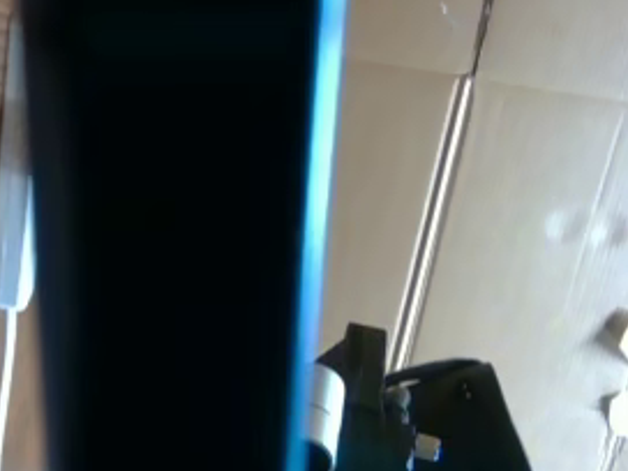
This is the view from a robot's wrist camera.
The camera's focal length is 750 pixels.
Q: Compare the depth of the spot at (19, 285) and the spot at (395, 61); which is closer to the camera?
A. the spot at (395, 61)
B. the spot at (19, 285)
A: B.
Q: Roughly how far is the spot at (509, 24) from the spot at (486, 123) in the actual scene?
A. 11 cm
B. 17 cm
A: A.
Q: Let me check the distance from the spot at (626, 271) to the spot at (19, 285).
A. 39 cm
B. 157 cm
C. 78 cm
A: C.
